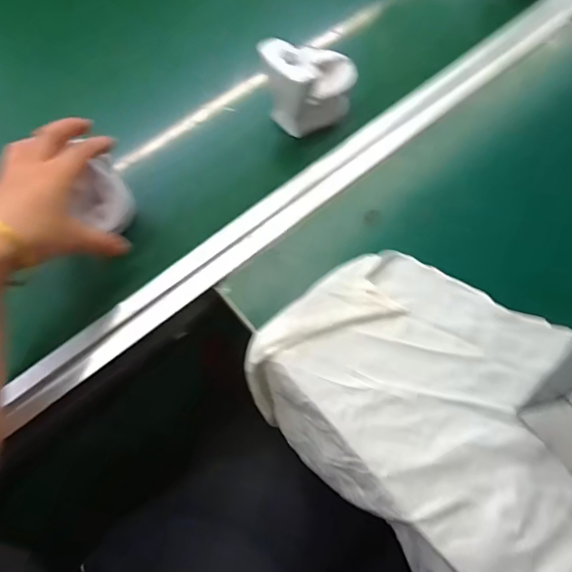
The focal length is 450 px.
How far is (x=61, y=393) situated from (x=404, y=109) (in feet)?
1.536

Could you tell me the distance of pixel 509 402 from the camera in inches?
15.90

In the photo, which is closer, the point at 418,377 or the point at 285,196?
the point at 418,377

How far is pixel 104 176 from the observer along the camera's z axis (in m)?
0.413

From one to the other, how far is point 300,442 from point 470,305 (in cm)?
22.2

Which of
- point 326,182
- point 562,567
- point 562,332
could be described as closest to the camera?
point 562,567

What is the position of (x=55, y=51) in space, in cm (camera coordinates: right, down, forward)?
(-69.9, -71.2, 133.6)

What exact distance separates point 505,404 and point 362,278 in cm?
16.9

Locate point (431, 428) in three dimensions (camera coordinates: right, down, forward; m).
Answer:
(0.125, 0.122, 0.391)

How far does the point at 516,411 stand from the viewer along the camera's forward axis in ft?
1.301

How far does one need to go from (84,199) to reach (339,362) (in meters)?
0.276

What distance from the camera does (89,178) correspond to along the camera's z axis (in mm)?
404

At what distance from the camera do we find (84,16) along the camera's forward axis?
1.345 metres

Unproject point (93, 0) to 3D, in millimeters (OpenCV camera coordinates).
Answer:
(-589, -874, 1340)

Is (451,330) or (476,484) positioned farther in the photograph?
(451,330)

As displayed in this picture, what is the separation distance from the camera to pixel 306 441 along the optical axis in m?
0.460

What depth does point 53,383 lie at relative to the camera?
400mm

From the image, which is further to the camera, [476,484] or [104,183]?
[104,183]

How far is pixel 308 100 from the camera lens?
0.466 meters

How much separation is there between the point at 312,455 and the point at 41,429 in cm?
25.3

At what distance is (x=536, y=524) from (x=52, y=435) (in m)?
0.416

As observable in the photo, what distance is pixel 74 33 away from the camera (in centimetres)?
135.3

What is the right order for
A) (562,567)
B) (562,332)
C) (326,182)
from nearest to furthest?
(562,567) → (562,332) → (326,182)
